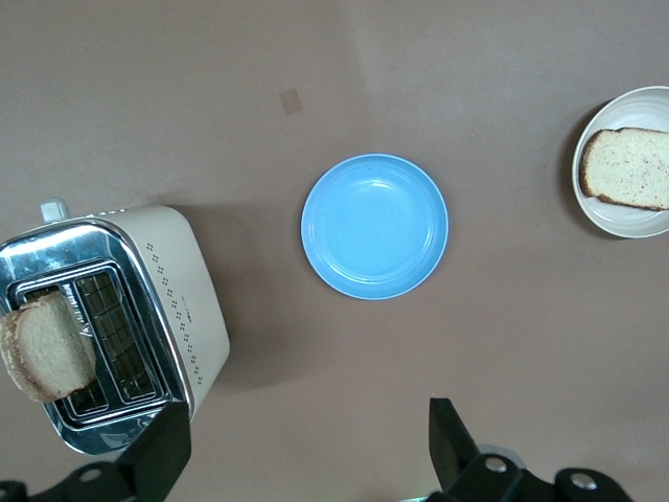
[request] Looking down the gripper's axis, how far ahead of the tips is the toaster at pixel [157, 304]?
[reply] 23.8 cm
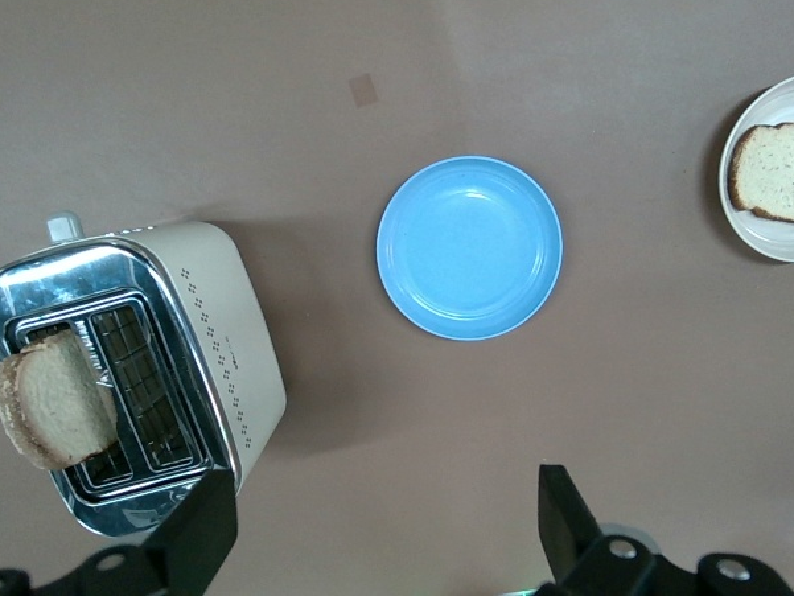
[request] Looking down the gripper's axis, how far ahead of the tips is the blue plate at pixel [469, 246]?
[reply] 40.5 cm
